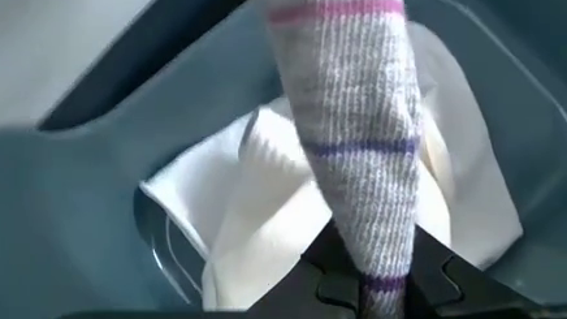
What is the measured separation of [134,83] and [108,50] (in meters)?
0.024

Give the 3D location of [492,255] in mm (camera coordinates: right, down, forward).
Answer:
(106, 49, 205)

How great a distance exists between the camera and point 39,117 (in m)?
0.162

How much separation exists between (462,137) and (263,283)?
12.4 centimetres

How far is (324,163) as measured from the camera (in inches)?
2.87

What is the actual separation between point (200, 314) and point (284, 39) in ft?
0.156

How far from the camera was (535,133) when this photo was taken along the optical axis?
21.3 cm

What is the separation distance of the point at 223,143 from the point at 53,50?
99 mm

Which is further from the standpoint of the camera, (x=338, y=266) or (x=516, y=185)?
(x=516, y=185)

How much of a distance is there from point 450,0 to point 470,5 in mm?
11

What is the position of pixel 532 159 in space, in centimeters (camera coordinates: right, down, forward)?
(13.3, 0.0, 21.2)

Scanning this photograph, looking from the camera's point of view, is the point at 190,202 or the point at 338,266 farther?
the point at 190,202

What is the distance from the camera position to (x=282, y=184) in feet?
0.598

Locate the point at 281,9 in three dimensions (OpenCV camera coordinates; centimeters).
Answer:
(0.0, -2.4, 6.8)

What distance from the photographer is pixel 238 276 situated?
0.182 meters

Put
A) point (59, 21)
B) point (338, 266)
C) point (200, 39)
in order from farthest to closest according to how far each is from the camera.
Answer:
point (200, 39)
point (59, 21)
point (338, 266)

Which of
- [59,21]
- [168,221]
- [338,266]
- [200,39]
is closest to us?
[338,266]

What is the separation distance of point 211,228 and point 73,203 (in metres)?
0.065

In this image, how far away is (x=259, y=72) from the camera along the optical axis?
21.3cm

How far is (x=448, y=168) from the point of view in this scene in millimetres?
203

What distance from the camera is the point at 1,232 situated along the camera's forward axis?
15.0 cm

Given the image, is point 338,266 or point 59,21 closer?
point 338,266

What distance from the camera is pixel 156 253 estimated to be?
8.71 inches
